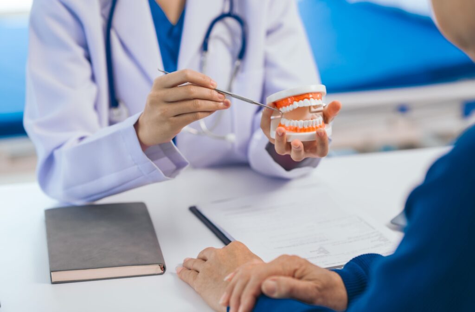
Tell me the distance from the camera to the gray notebook. Answer in centimeters. 91.4 centimetres
What's the camera depth reading for the dental model located at (299, 112)? Answer in centimeters. 96.4 centimetres
Say the depth of the paper form located at (301, 226). Answer in centimeters. 97.3 centimetres
Give the depth of the dental probe relative to the camera. Answer in centimeters. 91.6 centimetres
Report the depth value at the spot at (198, 57). Answer in centimeters. 118.1 centimetres
